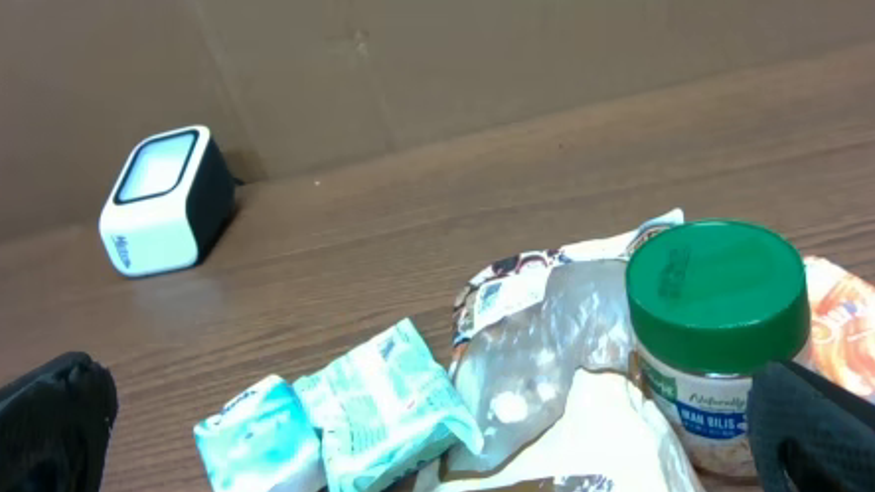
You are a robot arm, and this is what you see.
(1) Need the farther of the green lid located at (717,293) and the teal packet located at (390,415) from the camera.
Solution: The teal packet.
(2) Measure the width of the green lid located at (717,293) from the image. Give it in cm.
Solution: 6.1 cm.
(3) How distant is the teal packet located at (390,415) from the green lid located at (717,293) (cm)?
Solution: 16.2 cm.
